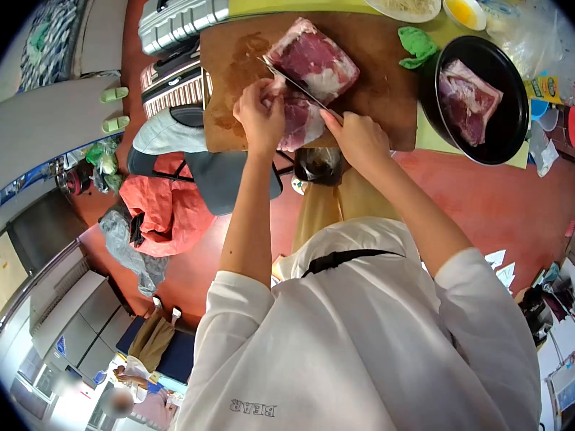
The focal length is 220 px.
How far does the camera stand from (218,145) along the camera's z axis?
453 mm

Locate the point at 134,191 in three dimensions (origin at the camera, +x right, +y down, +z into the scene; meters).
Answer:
(-0.919, -0.149, 1.094)

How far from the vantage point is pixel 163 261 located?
1.578 meters

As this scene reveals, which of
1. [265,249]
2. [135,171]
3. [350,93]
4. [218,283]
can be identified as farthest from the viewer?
[135,171]

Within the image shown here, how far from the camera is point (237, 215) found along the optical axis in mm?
305

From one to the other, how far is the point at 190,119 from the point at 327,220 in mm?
521

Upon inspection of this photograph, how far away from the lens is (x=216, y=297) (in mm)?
266

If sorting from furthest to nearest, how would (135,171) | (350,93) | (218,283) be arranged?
1. (135,171)
2. (350,93)
3. (218,283)

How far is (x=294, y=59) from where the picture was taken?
0.310 meters

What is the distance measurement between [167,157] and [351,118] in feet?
3.669

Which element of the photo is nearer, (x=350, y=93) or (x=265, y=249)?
(x=265, y=249)

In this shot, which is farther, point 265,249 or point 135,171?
point 135,171

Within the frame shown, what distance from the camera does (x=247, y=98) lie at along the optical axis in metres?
0.306

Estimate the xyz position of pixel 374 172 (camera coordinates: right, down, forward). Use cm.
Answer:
(11.7, -5.9, 28.1)

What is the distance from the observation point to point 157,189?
0.993 meters

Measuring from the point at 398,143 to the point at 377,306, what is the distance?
333mm

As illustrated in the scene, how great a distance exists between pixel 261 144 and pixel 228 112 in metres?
0.179

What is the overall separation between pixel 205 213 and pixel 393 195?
1074mm

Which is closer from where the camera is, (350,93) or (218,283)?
(218,283)

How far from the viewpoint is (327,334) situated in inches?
7.48

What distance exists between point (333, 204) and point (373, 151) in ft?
1.825

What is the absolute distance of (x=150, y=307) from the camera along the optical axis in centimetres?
256.9

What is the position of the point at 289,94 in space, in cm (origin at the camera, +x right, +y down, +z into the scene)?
(0.1, -21.5, 35.0)
